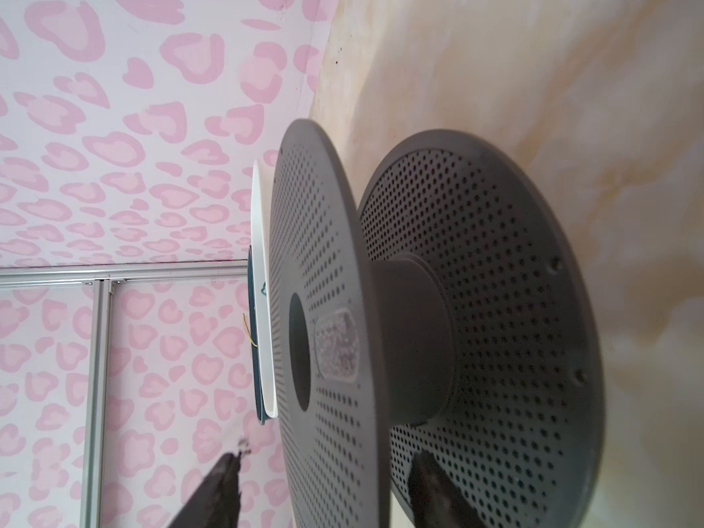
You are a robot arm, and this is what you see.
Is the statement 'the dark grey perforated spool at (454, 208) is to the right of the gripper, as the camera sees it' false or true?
true
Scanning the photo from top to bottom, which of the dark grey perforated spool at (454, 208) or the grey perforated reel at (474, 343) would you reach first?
the dark grey perforated spool
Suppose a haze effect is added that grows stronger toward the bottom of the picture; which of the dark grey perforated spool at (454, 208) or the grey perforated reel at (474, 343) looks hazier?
the grey perforated reel
